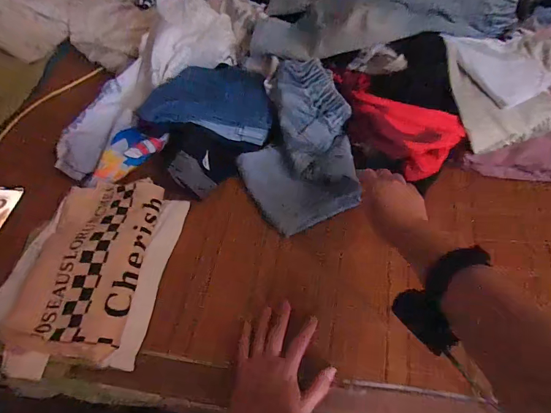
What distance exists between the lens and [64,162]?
71.7cm

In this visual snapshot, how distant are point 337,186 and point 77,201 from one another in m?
0.448

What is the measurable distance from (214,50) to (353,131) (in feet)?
1.148

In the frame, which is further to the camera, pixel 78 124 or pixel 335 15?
pixel 78 124

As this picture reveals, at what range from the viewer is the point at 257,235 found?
60.4cm

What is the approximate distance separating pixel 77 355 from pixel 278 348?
0.894 ft

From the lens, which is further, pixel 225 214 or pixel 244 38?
pixel 244 38

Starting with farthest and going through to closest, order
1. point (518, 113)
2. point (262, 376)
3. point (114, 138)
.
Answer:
point (114, 138), point (518, 113), point (262, 376)

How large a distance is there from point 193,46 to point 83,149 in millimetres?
302

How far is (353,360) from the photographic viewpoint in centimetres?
46.8

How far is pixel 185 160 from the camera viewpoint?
0.679m

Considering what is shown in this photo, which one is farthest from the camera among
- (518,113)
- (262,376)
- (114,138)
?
(114,138)

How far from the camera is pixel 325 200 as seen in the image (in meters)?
0.608

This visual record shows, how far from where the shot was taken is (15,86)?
37.66 inches

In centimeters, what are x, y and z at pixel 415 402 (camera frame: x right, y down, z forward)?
(17.2, 24.1, 42.7)

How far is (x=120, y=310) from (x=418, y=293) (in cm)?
40.7

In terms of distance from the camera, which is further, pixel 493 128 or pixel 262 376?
pixel 493 128

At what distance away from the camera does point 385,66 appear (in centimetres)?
60.6

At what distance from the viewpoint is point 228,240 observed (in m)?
0.605

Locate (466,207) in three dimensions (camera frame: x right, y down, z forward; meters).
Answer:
(0.316, 0.001, 0.571)

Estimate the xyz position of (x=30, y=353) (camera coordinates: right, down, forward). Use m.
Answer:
(-0.327, 0.197, 0.498)

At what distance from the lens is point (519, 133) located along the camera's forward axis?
572 millimetres

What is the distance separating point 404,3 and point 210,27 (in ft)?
1.264
